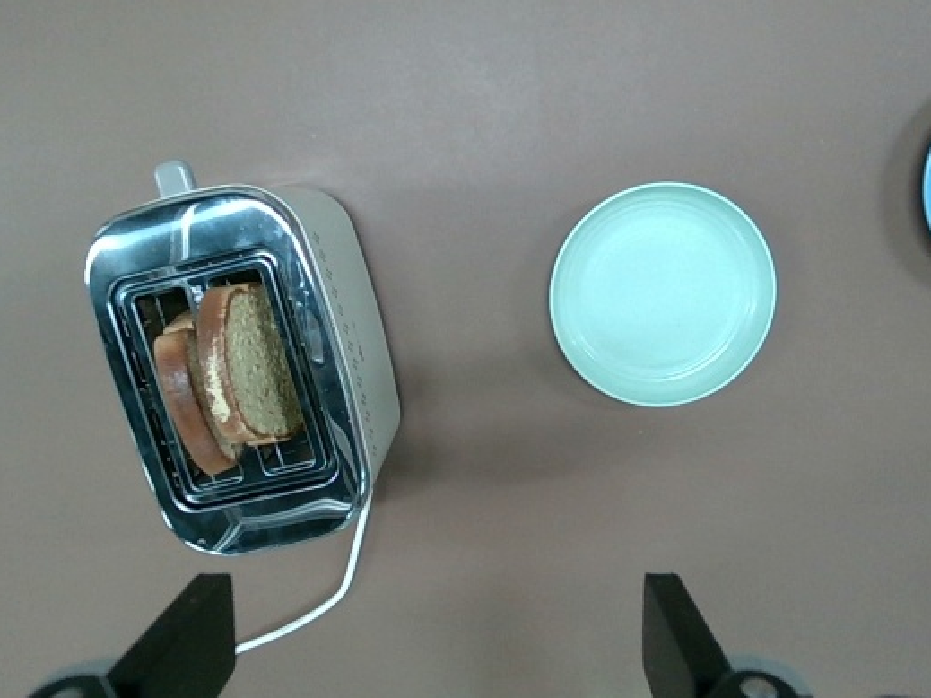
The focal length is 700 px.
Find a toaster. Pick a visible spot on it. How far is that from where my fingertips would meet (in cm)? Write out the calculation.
Where the fingertips would meet: at (441, 584), depth ≈ 16.4 cm
Toaster: at (194, 241), depth ≈ 44.3 cm
Ahead = object depth − fingertip depth = 44.3 − 16.4 = 27.9 cm
Right of the fingertips ≈ -17.5 cm
Down from the fingertips ≈ -11.4 cm
Distance = √(ahead² + right² + down²) = √(27.9² + (-17.5)² + (-11.4)²) = 34.9 cm
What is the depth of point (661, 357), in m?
0.636
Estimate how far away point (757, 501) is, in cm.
66.9
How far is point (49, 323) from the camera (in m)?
0.645
